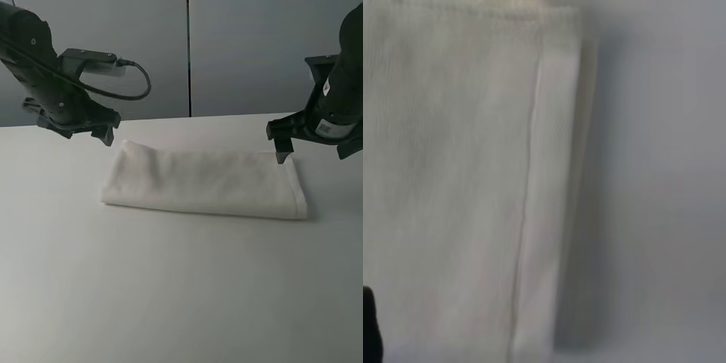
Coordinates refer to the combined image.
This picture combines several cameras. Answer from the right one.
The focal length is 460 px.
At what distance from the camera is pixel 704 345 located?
228 mm

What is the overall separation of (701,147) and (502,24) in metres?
0.109

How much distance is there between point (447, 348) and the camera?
21.7cm

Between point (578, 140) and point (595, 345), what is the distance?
100mm

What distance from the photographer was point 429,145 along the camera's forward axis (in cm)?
21.2

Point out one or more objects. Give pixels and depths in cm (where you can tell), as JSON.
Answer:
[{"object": "terry cloth", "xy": [425, 174], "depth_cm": 21.2}, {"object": "smooth hemmed band", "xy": [549, 190]}]

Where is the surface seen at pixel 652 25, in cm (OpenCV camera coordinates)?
(5.0, -7.2, 21.6)

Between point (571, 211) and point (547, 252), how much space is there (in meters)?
0.023

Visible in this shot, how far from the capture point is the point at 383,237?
21.3cm

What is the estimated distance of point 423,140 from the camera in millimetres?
211

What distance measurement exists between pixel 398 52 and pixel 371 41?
12 millimetres

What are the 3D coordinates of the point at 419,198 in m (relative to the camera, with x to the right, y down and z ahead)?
(-0.058, 0.008, 0.213)

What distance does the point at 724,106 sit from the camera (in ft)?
0.724

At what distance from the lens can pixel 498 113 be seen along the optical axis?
0.695 ft

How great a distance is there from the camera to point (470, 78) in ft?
0.691
